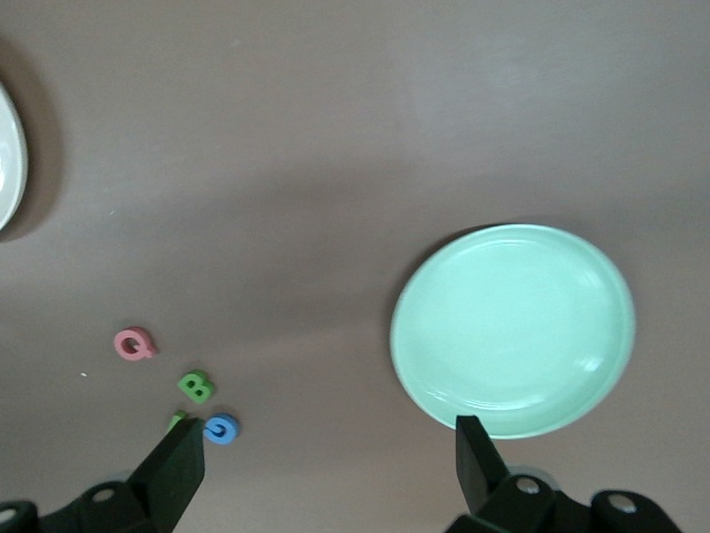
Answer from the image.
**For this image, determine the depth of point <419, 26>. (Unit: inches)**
Somewhere near 12.8 in.

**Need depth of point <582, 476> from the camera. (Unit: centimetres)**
It's about 42.5 cm away.

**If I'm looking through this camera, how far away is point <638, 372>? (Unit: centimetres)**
Depth: 38.9 cm.

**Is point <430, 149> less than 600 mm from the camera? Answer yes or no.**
Yes

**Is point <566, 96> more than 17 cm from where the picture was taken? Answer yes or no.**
Yes

